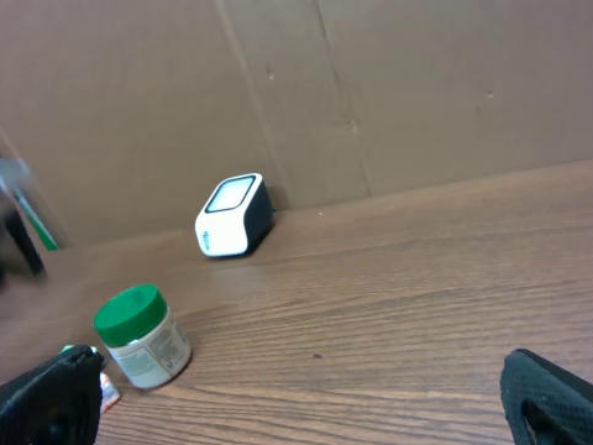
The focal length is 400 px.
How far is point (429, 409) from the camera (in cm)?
28.1
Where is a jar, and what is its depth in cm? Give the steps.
Location: (140, 333)
Edge pixels: (117, 294), (169, 380)
Span in the image = sqrt((169 - 117)^2 + (380 - 294)^2) = 100 px
Actual span: about 10.0 cm
Depth = focal length * actual span / span in the image = 400 * 10.0 / 100 = 40.0 cm
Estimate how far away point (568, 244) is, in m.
0.389
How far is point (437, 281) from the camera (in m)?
0.403
